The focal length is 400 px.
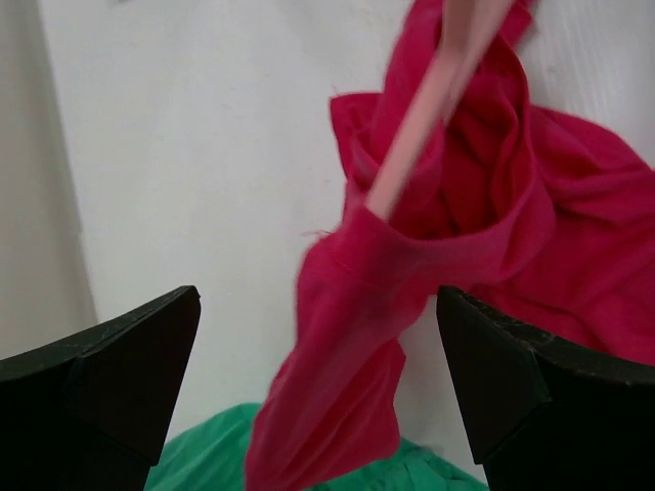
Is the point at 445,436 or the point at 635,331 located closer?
the point at 635,331

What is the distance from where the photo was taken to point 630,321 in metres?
0.261

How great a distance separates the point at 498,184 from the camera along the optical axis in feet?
0.790

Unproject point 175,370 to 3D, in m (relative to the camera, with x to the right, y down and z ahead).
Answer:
(-0.051, 0.039, 0.130)

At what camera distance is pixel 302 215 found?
1.269 feet

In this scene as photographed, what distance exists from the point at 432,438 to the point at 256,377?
0.628 ft

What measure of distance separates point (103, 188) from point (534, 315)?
0.520m

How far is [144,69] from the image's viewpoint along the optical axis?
46.8 cm

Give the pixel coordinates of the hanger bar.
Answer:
(425, 113)

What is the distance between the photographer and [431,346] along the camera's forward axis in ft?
1.116

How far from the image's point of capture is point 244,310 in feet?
1.415

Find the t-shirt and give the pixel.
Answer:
(347, 338)

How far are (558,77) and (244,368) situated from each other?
39.3 cm

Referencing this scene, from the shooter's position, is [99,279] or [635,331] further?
[99,279]

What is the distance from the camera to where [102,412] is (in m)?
0.090

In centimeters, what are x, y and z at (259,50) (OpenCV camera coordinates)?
(-7.0, -19.8, 39.2)

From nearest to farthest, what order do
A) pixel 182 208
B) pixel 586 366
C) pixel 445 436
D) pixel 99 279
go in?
pixel 586 366 < pixel 445 436 < pixel 182 208 < pixel 99 279

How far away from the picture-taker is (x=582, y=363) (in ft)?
0.242

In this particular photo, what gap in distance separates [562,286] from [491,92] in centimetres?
14.0
